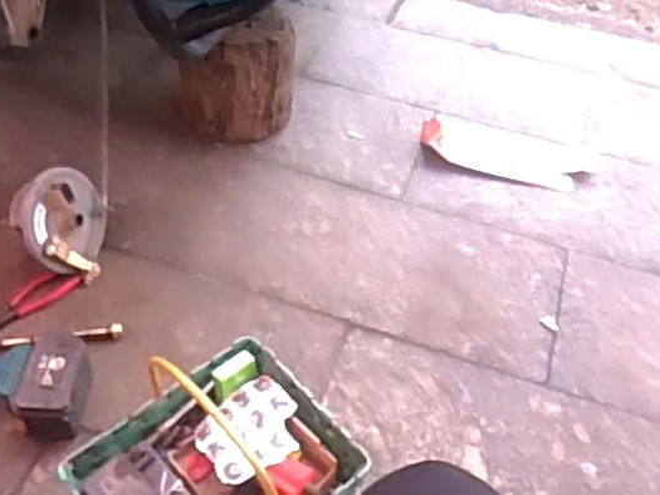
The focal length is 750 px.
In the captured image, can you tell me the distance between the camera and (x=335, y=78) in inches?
64.85

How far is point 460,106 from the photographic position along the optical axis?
5.233 ft

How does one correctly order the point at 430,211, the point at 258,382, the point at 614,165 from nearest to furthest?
1. the point at 258,382
2. the point at 430,211
3. the point at 614,165

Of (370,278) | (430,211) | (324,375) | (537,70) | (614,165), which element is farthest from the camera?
(537,70)

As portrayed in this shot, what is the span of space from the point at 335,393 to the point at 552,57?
1.13 meters

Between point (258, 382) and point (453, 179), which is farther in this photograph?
point (453, 179)

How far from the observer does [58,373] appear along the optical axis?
37.34 inches

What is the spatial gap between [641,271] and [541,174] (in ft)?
0.93

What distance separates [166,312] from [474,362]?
18.33 inches

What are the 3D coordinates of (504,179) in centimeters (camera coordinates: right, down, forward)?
(33.4, -13.1, 143.6)

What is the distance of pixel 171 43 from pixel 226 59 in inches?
7.52

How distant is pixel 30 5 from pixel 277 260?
526 mm

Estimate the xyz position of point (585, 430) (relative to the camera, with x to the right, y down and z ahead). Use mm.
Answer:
(356, 255, 1048)

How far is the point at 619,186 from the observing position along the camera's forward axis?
145.1cm

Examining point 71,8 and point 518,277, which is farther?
point 71,8

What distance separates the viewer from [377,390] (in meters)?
1.06

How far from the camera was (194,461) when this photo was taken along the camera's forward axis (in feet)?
3.01

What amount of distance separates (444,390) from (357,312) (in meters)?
0.18

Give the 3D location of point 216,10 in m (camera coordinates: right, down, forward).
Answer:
(-0.161, -0.337, 1.067)

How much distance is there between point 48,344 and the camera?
97.6cm

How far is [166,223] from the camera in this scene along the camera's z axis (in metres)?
1.26

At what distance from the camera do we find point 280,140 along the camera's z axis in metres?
1.47

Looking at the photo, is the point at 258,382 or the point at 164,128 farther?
the point at 164,128
